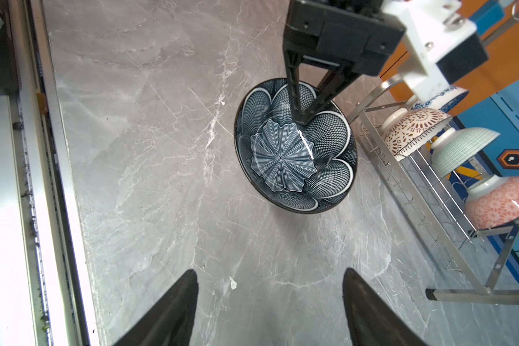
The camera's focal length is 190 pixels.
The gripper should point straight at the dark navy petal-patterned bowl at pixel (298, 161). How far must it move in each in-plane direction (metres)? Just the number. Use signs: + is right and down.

0.028, -0.003

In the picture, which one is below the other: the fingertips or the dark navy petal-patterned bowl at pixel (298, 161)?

the fingertips

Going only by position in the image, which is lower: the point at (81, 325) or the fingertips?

the point at (81, 325)

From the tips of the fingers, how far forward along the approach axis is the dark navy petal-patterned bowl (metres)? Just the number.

0.124

